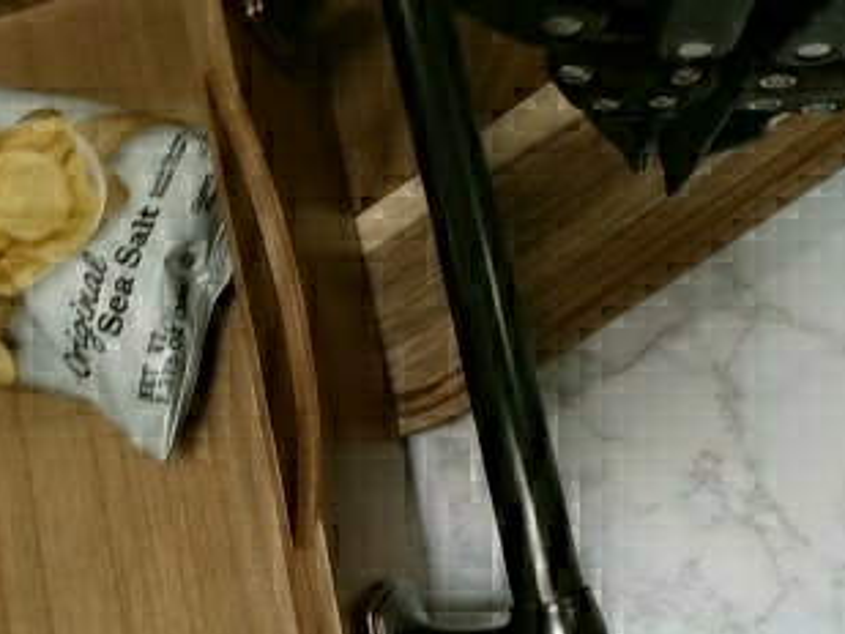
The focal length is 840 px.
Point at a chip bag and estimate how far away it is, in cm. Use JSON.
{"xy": [69, 269], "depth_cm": 27.9}
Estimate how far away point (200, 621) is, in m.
0.31
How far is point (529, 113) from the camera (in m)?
0.33
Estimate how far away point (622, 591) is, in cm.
32.0
